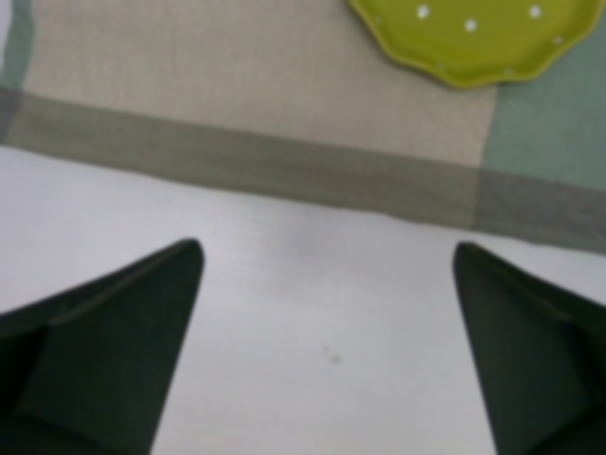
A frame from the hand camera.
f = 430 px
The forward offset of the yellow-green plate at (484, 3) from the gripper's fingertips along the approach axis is 20.7cm.
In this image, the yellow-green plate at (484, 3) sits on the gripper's right.
